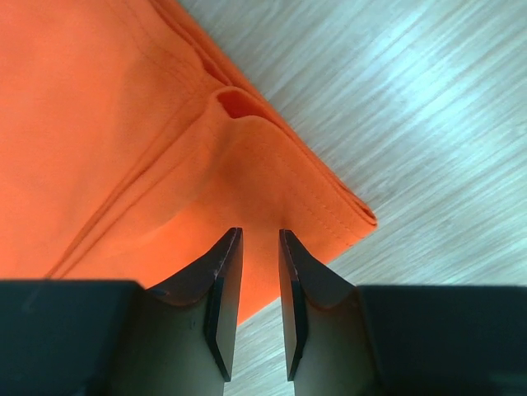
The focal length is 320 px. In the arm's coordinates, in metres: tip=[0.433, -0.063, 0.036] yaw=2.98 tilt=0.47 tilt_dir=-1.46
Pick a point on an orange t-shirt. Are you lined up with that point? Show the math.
Orange t-shirt: at (142, 148)
Spot straight below the gripper: (264, 217)
Offset right in the image ≈ -0.059 m
Offset up in the image ≈ 0.036 m
Image right, in the arm's axes = (cos(yaw), sin(yaw)) = (cos(2.98), sin(2.98)) = (-0.987, 0.161)
Image up, in the arm's axes = (-sin(yaw), cos(yaw)) = (-0.161, -0.987)
Move = offset right · image right + offset up · image up = -0.059 · (-0.987, 0.161) + 0.036 · (-0.161, -0.987) = (0.052, -0.045) m
New position = tip + move = (0.433, -0.063) + (0.052, -0.045) = (0.485, -0.108) m
Distance to move = √(0.052² + (-0.045)²) = 0.069 m
Lined up (within 0.02 m)? 0.069 ≥ 0.02, so no
